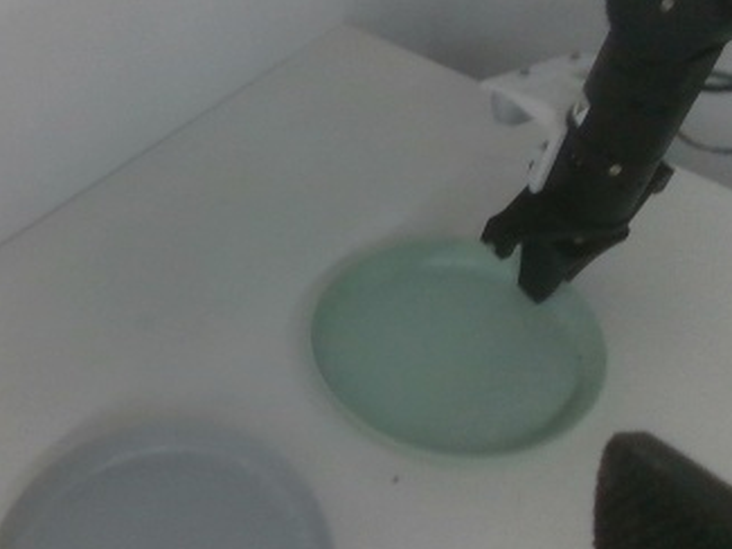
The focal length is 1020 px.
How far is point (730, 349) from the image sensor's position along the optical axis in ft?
2.236

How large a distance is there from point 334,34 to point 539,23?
0.681 feet

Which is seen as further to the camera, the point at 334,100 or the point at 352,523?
the point at 334,100

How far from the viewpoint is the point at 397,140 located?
833 mm

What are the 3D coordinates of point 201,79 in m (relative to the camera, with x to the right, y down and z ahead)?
(-0.135, -0.161, 0.832)

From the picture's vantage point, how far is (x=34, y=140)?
0.712 metres

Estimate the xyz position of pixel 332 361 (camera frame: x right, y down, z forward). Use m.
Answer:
(-0.022, 0.056, 0.662)

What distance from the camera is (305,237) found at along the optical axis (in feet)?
2.466

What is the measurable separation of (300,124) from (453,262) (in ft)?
0.663

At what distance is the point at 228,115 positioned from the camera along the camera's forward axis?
85.4cm

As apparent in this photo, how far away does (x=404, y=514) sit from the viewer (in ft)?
1.931

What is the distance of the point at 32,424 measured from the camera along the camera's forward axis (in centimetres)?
62.7

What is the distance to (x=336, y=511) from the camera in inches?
23.13

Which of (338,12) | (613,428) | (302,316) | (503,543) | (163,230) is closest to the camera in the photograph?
(503,543)

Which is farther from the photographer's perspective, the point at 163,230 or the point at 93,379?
the point at 163,230

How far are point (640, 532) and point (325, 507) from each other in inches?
19.51

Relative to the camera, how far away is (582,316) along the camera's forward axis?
68.5 cm

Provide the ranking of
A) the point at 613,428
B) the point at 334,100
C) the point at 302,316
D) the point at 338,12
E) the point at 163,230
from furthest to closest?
the point at 338,12, the point at 334,100, the point at 163,230, the point at 302,316, the point at 613,428

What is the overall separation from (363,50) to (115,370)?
1.340 feet

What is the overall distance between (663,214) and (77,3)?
44.5 cm

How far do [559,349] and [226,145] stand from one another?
321 millimetres

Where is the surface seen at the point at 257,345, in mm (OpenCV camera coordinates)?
(-72, 47, 676)

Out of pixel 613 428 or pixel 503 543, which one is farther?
pixel 613 428
